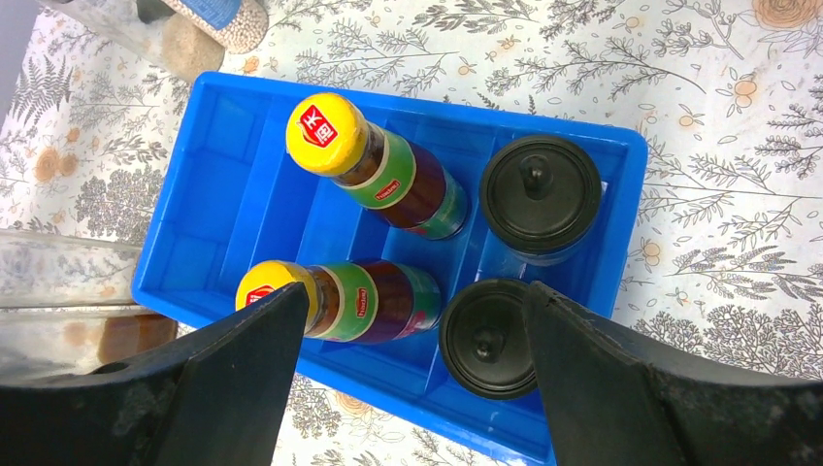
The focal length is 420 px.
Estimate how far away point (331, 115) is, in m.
0.17
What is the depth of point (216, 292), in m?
0.40
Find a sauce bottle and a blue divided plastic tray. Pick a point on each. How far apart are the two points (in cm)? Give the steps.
Sauce bottle: pixel (389, 174), depth ≈ 20.1 cm
Blue divided plastic tray: pixel (249, 211), depth ≈ 41.0 cm
Offset in the image plane ≈ 15.0 cm
Depth offset = 41.0 - 20.1 = 20.9 cm
Straight-line distance = sqrt(offset in the image plane^2 + depth offset^2) = sqrt(15.0^2 + 20.9^2) = 25.7 cm
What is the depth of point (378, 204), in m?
0.22
